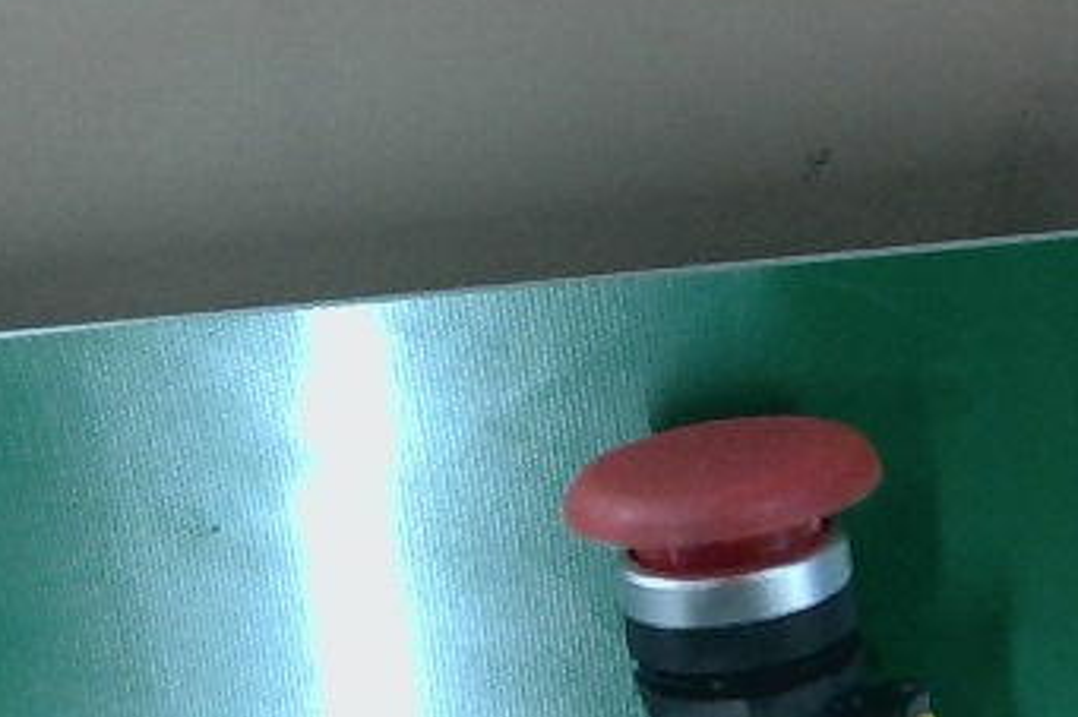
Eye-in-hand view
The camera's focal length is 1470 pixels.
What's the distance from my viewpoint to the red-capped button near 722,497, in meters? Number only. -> 0.177
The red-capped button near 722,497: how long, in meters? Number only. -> 0.040
